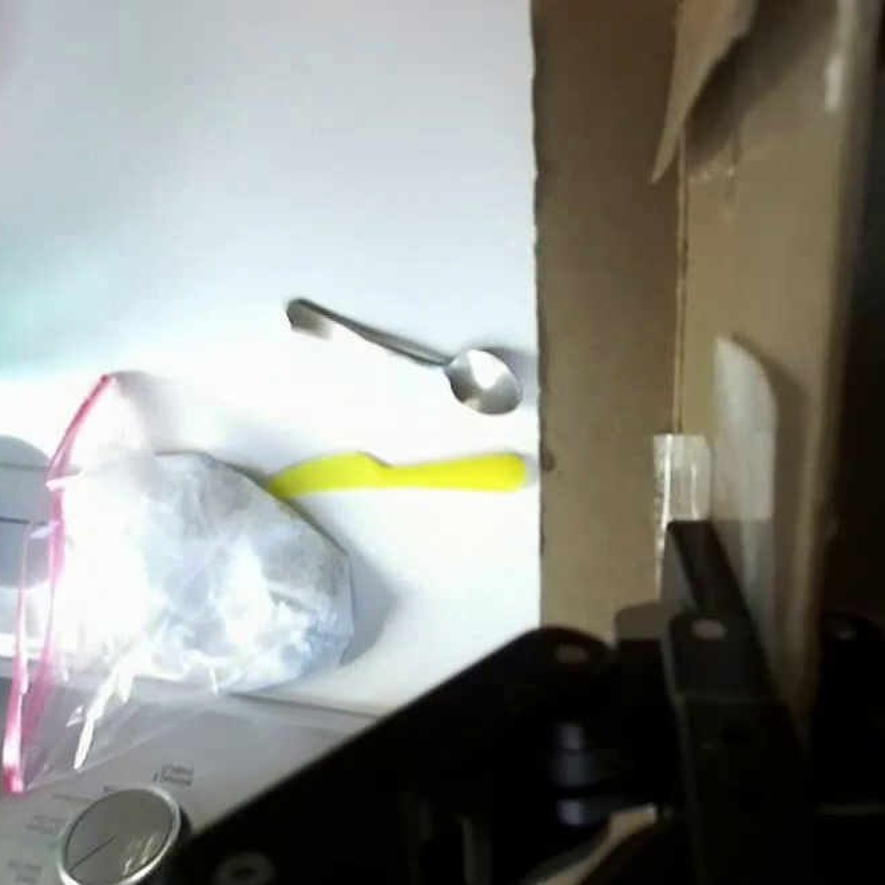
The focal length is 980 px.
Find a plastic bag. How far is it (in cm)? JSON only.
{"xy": [183, 579], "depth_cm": 61.7}
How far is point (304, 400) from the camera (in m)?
0.624
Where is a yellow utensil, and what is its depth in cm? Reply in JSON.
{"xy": [338, 472], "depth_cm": 62.8}
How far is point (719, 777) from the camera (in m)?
0.091
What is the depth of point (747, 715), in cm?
10.1
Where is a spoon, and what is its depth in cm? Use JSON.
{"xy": [480, 376], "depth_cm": 58.8}
